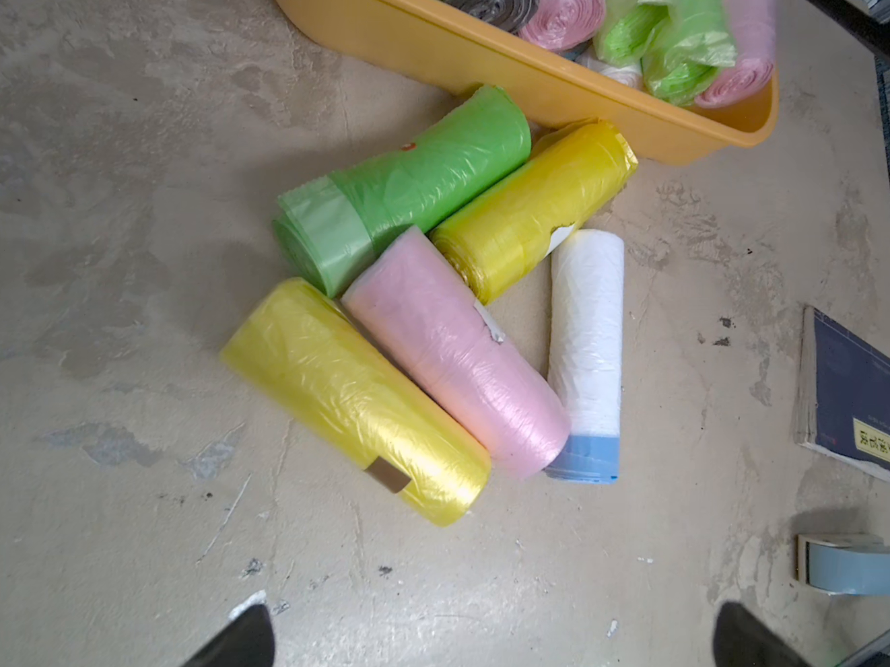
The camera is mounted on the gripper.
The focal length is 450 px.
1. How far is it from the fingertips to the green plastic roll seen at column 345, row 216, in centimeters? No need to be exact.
Close to 17 centimeters.
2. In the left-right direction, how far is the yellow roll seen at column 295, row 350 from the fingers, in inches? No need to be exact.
Approximately 3 inches to the left.
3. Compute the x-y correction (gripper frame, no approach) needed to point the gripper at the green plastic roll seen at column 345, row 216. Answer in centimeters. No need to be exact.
You'd move 7 centimeters to the left and 5 centimeters up.
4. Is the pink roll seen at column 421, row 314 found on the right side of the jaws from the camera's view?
No.
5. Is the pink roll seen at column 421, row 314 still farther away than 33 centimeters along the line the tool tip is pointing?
No.
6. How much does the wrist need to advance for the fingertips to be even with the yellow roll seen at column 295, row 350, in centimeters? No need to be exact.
Around 11 centimeters to go.
